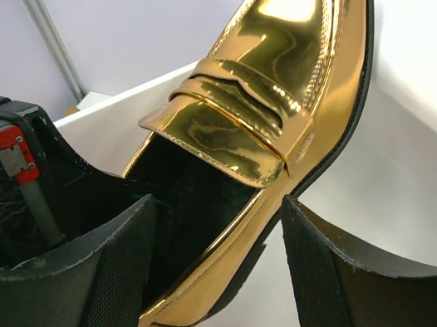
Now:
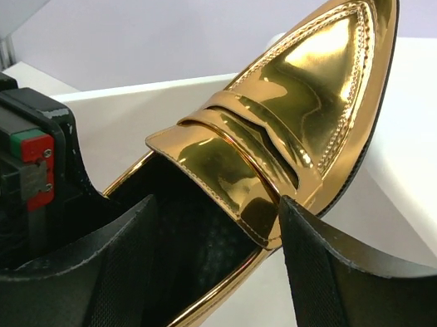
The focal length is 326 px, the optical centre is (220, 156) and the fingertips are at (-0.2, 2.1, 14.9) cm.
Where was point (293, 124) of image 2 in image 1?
[267, 68]
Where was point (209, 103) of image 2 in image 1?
[191, 73]
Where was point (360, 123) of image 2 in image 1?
[345, 48]
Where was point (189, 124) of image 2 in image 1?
[175, 98]
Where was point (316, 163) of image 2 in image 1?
[301, 99]
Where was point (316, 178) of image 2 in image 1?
[304, 114]
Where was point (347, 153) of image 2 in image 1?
[340, 82]
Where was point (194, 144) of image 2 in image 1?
[179, 115]
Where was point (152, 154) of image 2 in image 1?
[153, 133]
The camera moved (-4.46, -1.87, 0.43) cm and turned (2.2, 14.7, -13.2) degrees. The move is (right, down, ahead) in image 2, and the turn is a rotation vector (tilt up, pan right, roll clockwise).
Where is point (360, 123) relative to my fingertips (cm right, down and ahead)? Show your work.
In image 1: (345, 48)
Lens distortion: small
With the camera's turn undone = (345, 48) rotated by (-2.2, -14.7, 13.2) degrees = (274, 88)
Parallax in x = 274 - 360 = -86 px
Pixels from centre = 274 - 220 = 54 px
Depth = (focal length * move right - pixels from centre * move ahead) / parallax = (326 * (-4.46) - 54 * 0.43) / (-86) = (-1453.96 - 23.22) / (-86) = -1477.18 / (-86) = 17.2 cm
Right of the camera = (x - centre x) * depth / focal length = (360 - 220) * 17.2 / 326 = 7.4 cm
Down from the camera = (y - centre y) * depth / focal length = (123 - 156) * 17.2 / 326 = -1.7 cm
Offset = (right, down, depth) - fingertips = (7.4, -1.7, 17.2) - (-0.2, 2.1, 14.9) = (7.6, -3.8, 2.3) cm
Between the fingers? no
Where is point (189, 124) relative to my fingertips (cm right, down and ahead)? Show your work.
In image 1: (175, 98)
Lens distortion: small
With the camera's turn undone = (175, 98) rotated by (-2.2, -14.7, 13.2) degrees = (100, 88)
Parallax in x = 100 - 189 = -89 px
Pixels from centre = 100 - 220 = -120 px
Depth = (focal length * move right - pixels from centre * move ahead) / parallax = (326 * (-4.46) - (-120) * 0.43) / (-89) = (-1453.96 - (-51.6)) / (-89) = -1402.36 / (-89) = 15.8 cm
Right of the camera = (x - centre x) * depth / focal length = (189 - 220) * 15.8 / 326 = -1.5 cm
Down from the camera = (y - centre y) * depth / focal length = (124 - 156) * 15.8 / 326 = -1.6 cm
Offset = (right, down, depth) - fingertips = (-1.5, -1.6, 15.8) - (-0.2, 2.1, 14.9) = (-1.3, -3.7, 0.9) cm
Between the fingers? no
